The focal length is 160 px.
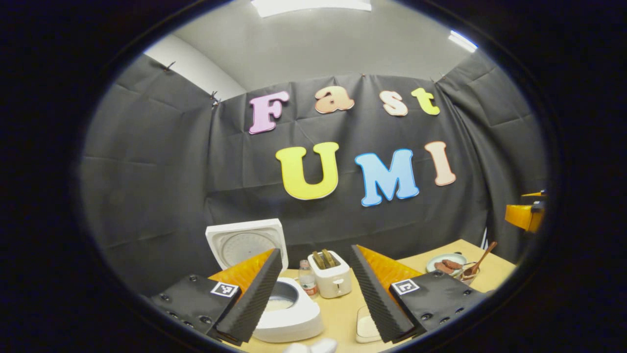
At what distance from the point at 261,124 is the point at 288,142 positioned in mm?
263

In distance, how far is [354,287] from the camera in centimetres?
54.4

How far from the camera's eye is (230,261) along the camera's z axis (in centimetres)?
43.2

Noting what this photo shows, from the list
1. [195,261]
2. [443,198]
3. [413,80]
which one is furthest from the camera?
[413,80]

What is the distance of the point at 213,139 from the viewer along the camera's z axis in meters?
0.975

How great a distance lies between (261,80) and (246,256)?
9.326ft

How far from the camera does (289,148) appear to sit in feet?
2.998

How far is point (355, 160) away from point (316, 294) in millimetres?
820

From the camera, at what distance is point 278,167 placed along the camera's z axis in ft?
3.010

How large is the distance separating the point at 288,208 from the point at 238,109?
924 millimetres

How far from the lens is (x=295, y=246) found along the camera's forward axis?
0.868 m

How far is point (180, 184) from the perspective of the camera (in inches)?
27.40

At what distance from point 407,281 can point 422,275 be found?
0.041 ft

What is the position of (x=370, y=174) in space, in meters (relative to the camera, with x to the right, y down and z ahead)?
(0.326, -0.022, 0.856)

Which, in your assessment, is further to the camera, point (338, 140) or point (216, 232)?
point (338, 140)

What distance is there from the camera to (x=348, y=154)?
884 mm

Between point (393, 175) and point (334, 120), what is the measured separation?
0.529 metres

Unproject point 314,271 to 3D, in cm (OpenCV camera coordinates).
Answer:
(0.6, 43.5, 53.6)

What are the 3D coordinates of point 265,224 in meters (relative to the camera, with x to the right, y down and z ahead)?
(-0.156, 0.172, 0.478)

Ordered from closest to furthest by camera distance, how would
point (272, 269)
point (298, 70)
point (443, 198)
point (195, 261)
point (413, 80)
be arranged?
1. point (272, 269)
2. point (195, 261)
3. point (443, 198)
4. point (413, 80)
5. point (298, 70)

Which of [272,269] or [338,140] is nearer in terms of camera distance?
[272,269]

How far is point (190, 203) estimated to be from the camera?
2.431 feet
